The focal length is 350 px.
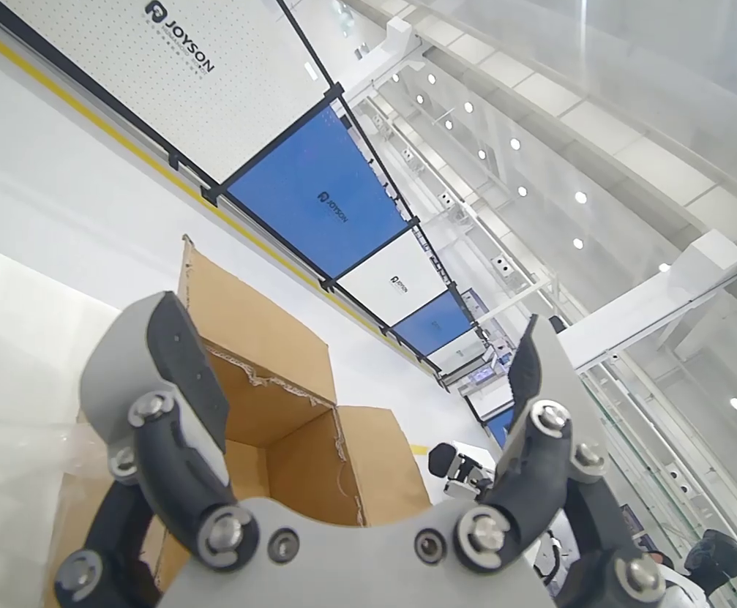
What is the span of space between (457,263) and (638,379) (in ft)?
17.116

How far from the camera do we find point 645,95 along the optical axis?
6.306 m

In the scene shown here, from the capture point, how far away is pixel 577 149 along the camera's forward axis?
7857 millimetres

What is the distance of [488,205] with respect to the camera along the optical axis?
975.2cm

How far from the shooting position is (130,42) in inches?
65.66

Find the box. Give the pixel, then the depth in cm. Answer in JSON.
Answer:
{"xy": [290, 418], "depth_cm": 56.2}

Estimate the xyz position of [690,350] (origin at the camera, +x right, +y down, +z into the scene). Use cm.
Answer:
(779.5, 114.0, 826.3)

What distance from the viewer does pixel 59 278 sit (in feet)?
3.540

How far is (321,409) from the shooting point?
1.860ft

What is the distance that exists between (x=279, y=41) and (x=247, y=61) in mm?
216

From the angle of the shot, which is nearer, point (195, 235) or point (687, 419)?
point (195, 235)

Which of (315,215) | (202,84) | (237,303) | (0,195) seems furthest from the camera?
(315,215)

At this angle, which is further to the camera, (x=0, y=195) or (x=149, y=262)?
(x=149, y=262)

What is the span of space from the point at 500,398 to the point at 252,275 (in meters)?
6.420

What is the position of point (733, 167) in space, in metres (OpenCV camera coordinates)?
(6.496, -2.419, 5.805)

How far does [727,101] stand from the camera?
16.824 ft

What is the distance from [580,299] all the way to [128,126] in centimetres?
939.8

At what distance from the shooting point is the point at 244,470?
55.1cm
